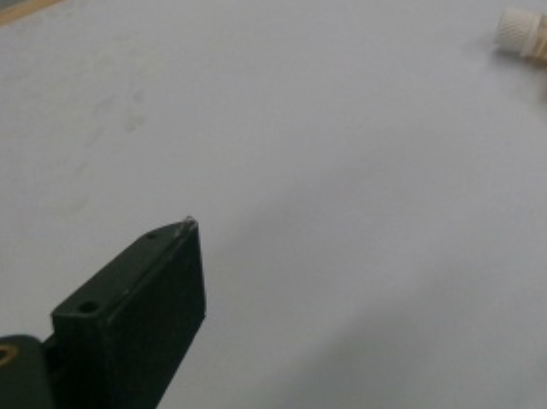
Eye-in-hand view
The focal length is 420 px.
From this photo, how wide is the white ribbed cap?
1.7 centimetres
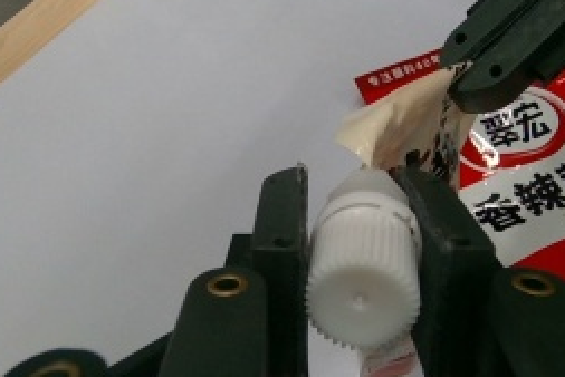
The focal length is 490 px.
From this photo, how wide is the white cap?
1.8 centimetres
